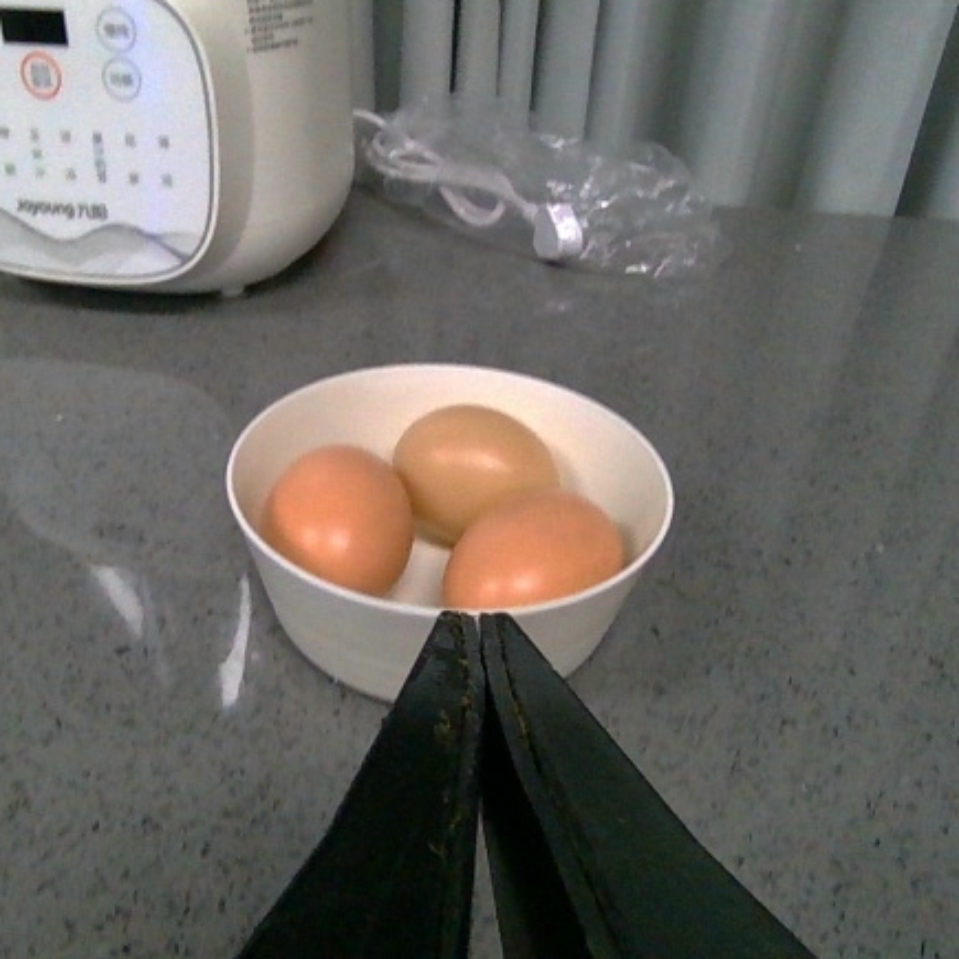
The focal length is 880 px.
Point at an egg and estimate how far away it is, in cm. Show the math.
Location: (545, 545)
Edge pixels: (443, 571), (616, 527)
Size in the image = √((616 - 443)² + (571 - 527)²) = 179 px
True size ≈ 4.6 cm
Distance from the camera = focal length × true size / size in the image = 880 × 4.6 / 179 = 22.6 cm
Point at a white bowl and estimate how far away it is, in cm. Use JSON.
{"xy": [360, 638], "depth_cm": 20.3}
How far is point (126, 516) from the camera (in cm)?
29.4
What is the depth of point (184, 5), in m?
0.35
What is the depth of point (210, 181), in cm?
38.1
